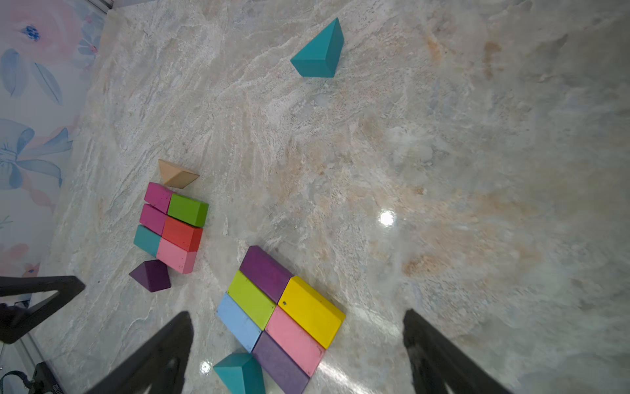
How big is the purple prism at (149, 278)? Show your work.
Physical size ≈ 4.0 cm
Endpoints: (146, 261), (152, 292)
Apparent size = √((152 - 146)² + (292 - 261)²) = 32 px
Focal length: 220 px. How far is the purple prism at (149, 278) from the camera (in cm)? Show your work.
Distance from the camera = focal length × physical size / apparent size = 220 × 4.0 / 32 = 27.5 cm
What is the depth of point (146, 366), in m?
0.07
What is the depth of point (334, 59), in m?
0.24
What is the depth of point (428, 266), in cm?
18.8
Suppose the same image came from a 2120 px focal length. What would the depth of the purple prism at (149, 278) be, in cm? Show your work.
Distance from the camera = focal length × physical size / apparent size = 2120 × 4.0 / 32 = 265.0 cm
